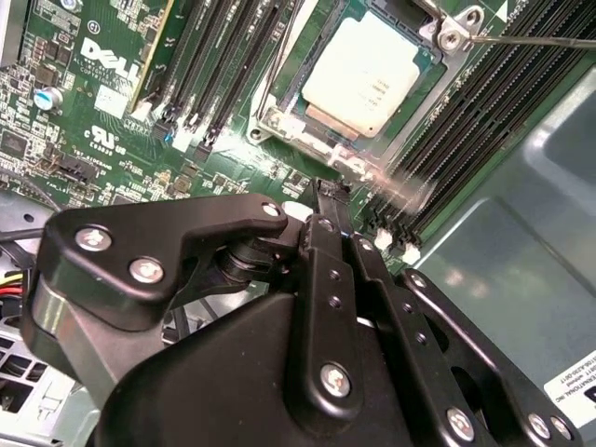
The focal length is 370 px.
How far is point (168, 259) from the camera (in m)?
0.075
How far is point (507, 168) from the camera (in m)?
0.191
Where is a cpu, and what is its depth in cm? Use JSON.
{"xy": [365, 75], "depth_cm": 16.3}
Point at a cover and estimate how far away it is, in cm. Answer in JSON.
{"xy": [343, 162], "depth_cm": 18.7}
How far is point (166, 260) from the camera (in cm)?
7.5
